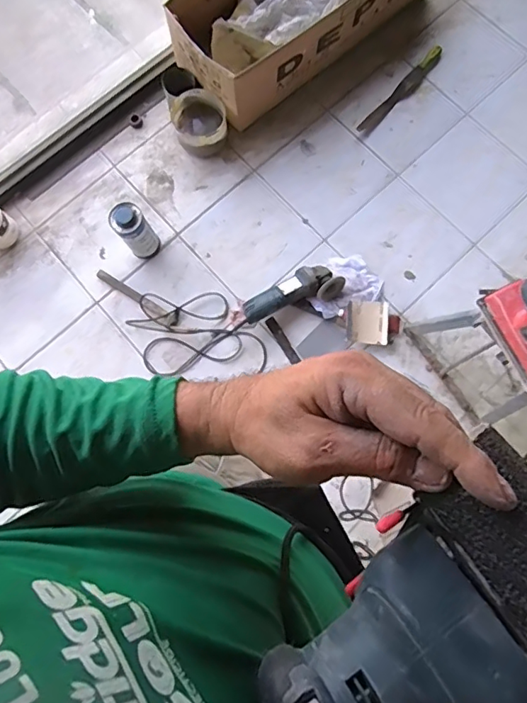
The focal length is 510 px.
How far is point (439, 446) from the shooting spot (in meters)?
0.243

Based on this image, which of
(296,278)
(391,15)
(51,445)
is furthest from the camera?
(391,15)

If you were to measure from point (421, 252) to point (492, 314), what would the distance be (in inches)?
24.81

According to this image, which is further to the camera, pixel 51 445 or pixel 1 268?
pixel 1 268

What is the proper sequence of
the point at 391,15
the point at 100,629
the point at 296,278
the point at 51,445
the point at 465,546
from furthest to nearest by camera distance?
the point at 391,15
the point at 296,278
the point at 51,445
the point at 465,546
the point at 100,629

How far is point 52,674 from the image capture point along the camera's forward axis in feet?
0.623

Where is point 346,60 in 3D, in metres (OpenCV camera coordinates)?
(0.267, -0.945, 1.585)

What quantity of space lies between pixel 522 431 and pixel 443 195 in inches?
29.21

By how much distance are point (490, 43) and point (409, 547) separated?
1.918 metres

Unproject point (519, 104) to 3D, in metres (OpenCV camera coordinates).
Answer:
(0.843, -0.816, 1.623)

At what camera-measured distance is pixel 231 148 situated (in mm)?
1585

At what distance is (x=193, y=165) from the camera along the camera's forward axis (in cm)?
159.5

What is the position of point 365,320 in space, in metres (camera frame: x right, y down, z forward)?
(0.286, -0.091, 1.448)

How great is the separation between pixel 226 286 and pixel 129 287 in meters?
0.298

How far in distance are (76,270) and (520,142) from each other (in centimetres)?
146.8

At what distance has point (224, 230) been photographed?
1542mm

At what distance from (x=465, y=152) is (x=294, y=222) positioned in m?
0.611

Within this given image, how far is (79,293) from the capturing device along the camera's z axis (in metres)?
1.578

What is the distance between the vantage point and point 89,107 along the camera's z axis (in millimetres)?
1579

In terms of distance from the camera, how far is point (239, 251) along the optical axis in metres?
1.526

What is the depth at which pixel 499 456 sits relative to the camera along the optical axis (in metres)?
0.261

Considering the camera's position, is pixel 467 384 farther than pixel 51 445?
Yes

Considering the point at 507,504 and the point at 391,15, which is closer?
the point at 507,504
